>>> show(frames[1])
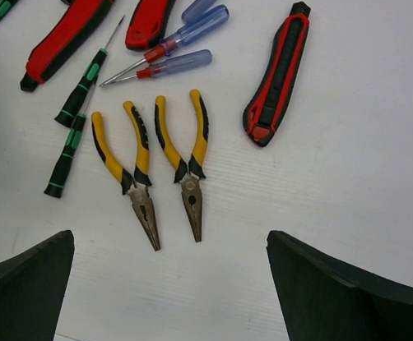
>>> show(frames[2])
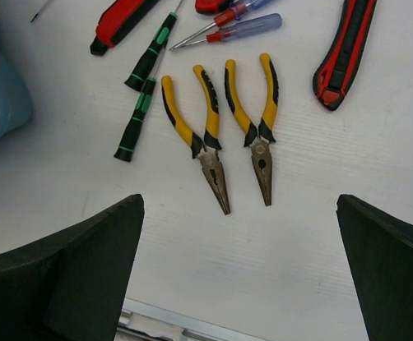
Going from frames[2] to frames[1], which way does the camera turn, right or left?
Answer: right
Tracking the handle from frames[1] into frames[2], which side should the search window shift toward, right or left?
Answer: right
